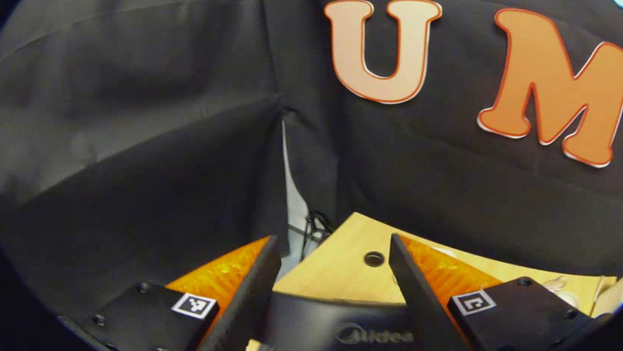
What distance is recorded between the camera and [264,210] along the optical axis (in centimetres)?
103.8

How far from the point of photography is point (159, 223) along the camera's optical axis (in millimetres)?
628

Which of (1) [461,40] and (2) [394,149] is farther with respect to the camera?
(2) [394,149]

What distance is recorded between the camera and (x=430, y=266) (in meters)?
0.110

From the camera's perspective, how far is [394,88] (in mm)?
498

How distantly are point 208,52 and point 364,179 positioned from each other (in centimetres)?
63.4

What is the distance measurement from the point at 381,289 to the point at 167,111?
28.70 inches

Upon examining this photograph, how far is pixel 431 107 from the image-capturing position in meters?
0.456

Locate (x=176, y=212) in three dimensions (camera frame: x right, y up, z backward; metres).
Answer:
(-0.423, -0.144, -0.669)

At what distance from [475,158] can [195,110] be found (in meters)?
0.722

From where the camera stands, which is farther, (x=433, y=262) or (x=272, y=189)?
(x=272, y=189)

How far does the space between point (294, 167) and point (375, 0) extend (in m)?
0.796

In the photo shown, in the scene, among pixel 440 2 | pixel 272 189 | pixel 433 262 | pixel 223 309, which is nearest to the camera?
pixel 223 309

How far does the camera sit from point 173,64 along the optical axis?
1.635 feet

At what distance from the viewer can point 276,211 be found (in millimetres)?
1122

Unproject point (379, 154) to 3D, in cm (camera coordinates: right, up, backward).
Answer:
(17.9, 6.1, -61.7)

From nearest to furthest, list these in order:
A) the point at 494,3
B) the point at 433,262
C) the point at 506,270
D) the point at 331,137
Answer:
the point at 433,262, the point at 494,3, the point at 506,270, the point at 331,137

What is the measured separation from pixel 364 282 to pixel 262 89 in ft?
2.417

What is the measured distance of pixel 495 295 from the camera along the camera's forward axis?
0.210 ft

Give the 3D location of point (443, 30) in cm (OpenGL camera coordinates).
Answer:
(26.9, 33.0, -35.1)

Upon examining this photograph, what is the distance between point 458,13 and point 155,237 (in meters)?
1.041

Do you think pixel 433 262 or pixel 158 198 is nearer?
pixel 433 262

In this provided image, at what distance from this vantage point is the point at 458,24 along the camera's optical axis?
32.1 cm
